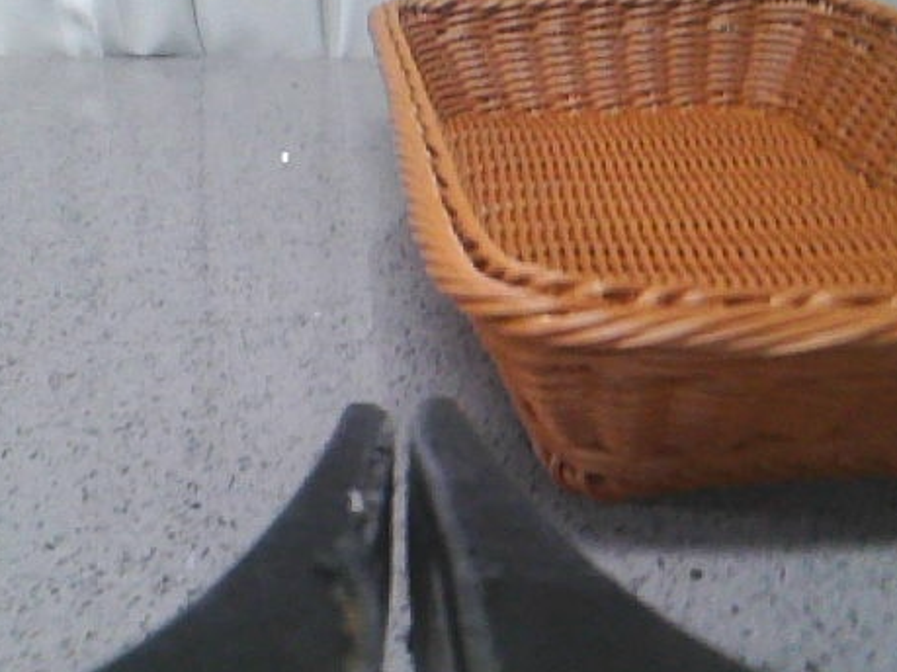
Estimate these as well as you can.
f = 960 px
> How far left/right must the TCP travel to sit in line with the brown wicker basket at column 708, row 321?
0.063 meters right.
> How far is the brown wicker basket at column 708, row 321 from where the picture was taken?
0.189 meters.
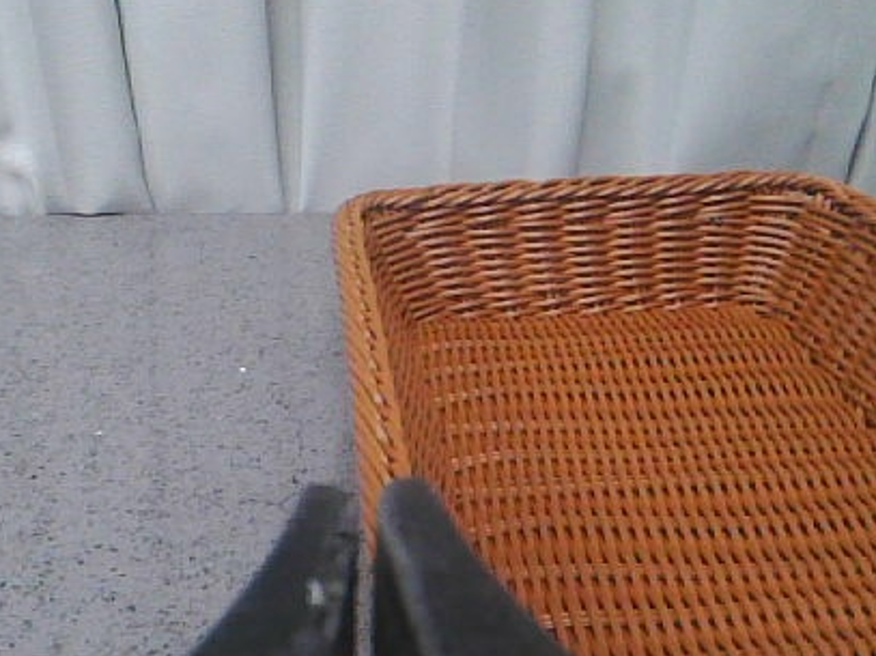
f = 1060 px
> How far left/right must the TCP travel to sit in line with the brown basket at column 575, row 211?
0.107 meters right.
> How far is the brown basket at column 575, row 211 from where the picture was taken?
0.500 meters.
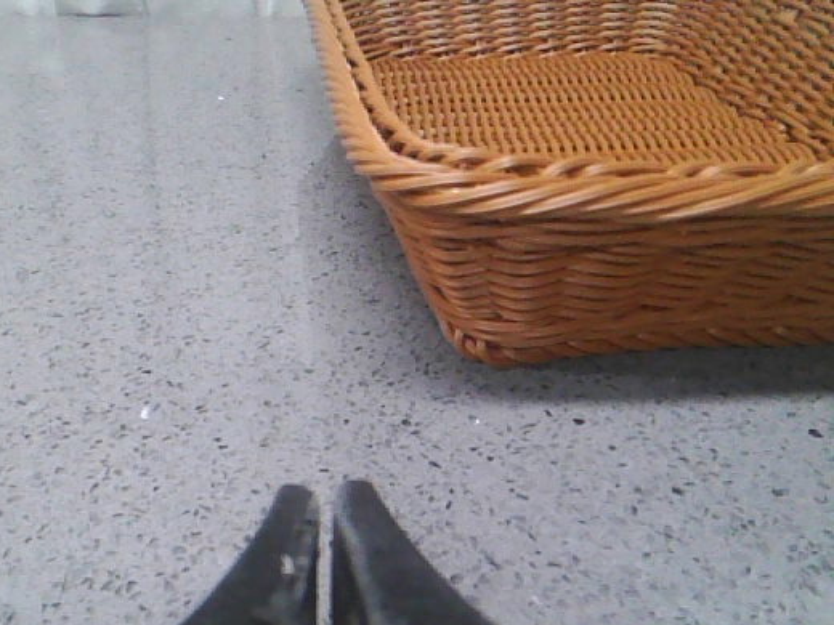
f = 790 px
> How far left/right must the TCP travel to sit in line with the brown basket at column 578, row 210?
0.056 meters right.
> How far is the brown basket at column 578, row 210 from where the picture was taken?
0.168 meters.
